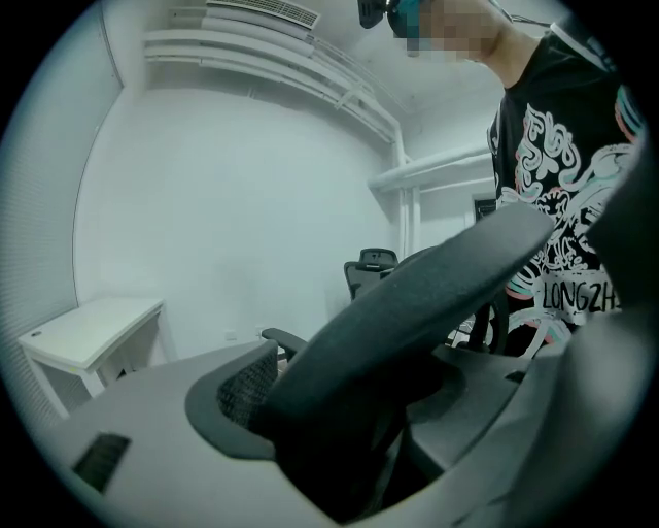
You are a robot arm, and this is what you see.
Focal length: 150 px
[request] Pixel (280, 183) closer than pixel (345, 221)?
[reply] Yes
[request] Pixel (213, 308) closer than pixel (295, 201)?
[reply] Yes
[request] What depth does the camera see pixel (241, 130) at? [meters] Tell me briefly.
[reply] It's about 1.02 meters away.
